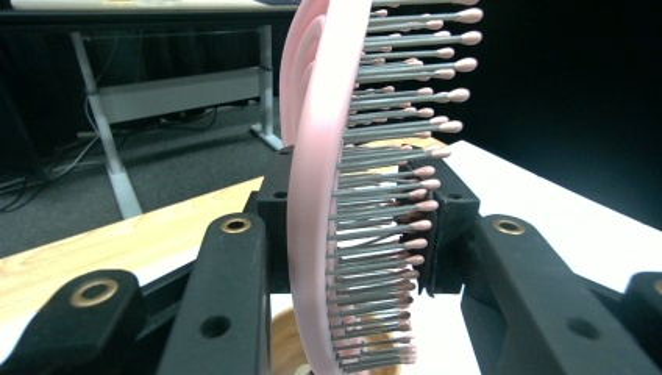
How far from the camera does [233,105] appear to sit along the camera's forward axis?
2.190 m

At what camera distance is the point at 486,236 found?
0.074m

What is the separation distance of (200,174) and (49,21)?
0.916 meters

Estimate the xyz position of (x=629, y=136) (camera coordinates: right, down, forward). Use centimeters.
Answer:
(70.0, -11.9, 78.8)

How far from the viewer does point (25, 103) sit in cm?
139.4

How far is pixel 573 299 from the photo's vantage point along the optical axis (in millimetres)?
56

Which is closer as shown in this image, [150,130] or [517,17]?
[517,17]

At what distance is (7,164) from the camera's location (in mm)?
1255

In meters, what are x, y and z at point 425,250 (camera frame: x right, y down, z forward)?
(0.025, 0.017, 0.090)

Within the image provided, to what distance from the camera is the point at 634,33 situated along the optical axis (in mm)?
752

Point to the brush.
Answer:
(328,194)

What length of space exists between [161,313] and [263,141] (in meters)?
1.851

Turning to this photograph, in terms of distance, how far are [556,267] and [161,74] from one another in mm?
1892

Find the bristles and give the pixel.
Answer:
(391, 235)

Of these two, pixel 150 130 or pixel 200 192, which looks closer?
pixel 200 192

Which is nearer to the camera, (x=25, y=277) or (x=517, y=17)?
(x=25, y=277)

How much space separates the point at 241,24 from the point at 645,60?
3.264 feet

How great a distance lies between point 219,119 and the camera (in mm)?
2056

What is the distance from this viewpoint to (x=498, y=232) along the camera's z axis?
0.244 ft
